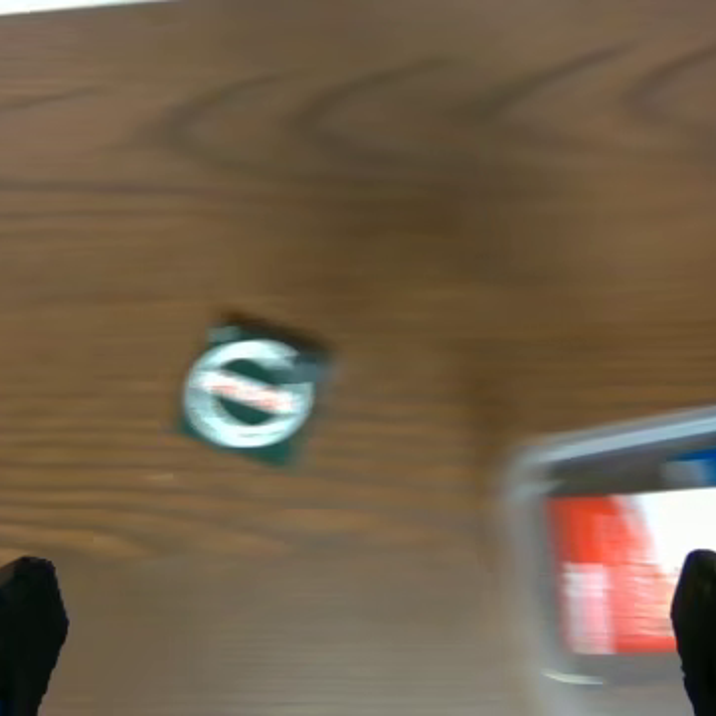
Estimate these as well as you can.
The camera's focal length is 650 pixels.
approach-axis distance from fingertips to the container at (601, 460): 21 centimeters.
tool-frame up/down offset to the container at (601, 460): 13 centimeters down.
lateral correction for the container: 13 centimeters to the right.
